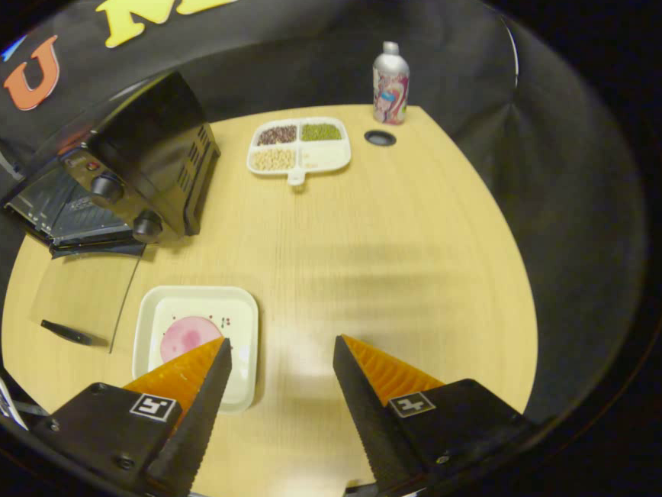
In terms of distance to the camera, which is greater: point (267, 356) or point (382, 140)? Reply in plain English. My answer is point (382, 140).
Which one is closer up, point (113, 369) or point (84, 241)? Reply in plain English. Point (113, 369) is in front.
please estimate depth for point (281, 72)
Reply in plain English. I'd say 40.2 centimeters.
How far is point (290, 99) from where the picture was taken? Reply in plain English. Roughly 47.4 centimeters from the viewpoint.
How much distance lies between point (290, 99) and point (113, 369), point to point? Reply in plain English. It comes to 67.6 centimeters.
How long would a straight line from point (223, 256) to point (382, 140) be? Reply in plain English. Around 31.4 centimeters, point to point.
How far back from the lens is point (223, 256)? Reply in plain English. Around 26.2 centimeters.
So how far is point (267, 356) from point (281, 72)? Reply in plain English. They're about 59.2 centimeters apart.
